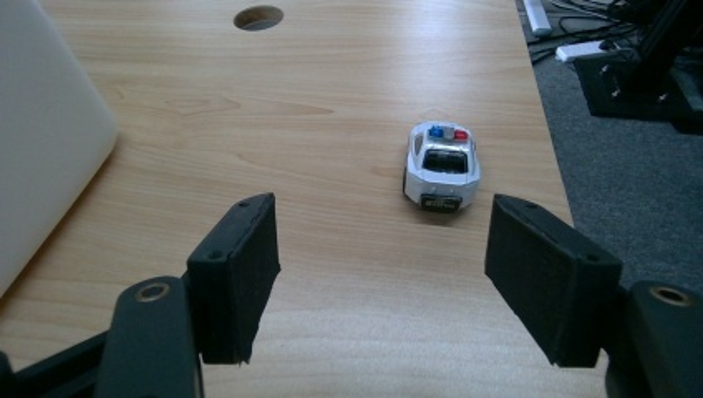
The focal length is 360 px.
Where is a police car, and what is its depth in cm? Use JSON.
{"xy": [443, 169], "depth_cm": 19.5}
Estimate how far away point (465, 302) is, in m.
0.178
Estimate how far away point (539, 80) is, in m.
1.286
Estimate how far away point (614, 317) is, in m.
0.069
